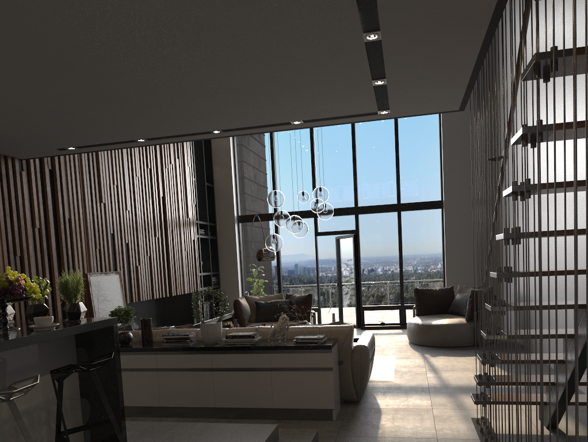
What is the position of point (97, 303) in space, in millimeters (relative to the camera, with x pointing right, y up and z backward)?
(-2432, -1010, -6151)

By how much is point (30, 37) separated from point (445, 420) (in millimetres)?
4033

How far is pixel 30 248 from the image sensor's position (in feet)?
17.2

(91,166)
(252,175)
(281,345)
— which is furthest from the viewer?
(252,175)

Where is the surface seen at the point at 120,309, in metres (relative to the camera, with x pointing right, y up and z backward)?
(-1.76, -0.89, -5.04)

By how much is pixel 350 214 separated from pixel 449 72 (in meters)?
7.04

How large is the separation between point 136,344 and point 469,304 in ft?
16.8

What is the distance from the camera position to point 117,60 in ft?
9.99

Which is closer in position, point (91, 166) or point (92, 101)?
point (92, 101)

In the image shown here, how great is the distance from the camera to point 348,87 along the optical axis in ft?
12.2

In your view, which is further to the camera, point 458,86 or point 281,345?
point 281,345

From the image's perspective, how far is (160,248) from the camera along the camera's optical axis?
7.99 meters

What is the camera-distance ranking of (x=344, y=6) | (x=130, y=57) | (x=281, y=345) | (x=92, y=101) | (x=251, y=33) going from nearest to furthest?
(x=344, y=6) < (x=251, y=33) < (x=130, y=57) < (x=92, y=101) < (x=281, y=345)

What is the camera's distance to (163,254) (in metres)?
8.10

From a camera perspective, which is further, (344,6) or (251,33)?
(251,33)

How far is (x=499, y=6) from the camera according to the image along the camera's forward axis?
8.75 feet

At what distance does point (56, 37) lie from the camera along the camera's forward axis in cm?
273

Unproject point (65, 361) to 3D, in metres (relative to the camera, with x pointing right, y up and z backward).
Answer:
(-1.49, -0.91, -3.18)

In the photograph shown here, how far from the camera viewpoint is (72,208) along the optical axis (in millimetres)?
5985

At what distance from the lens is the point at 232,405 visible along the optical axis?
4.56 m

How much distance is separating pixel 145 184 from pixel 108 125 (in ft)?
11.6

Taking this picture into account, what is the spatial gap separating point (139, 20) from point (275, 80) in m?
1.09

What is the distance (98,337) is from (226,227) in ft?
25.2
